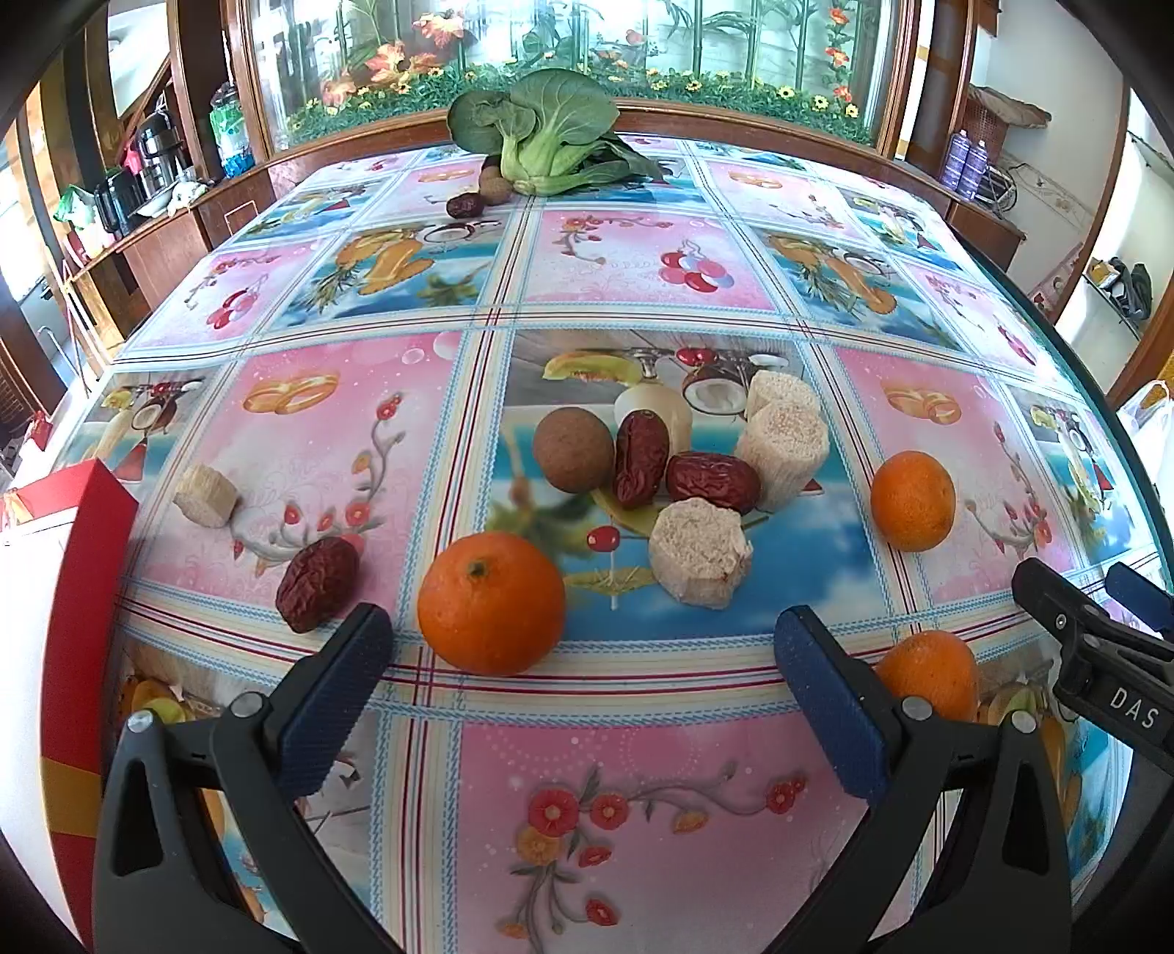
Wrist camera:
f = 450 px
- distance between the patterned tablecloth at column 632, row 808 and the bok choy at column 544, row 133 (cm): 35
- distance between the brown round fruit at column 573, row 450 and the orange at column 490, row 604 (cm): 5
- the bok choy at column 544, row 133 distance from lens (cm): 24
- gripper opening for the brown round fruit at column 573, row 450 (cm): 2
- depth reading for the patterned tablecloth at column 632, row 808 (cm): 8
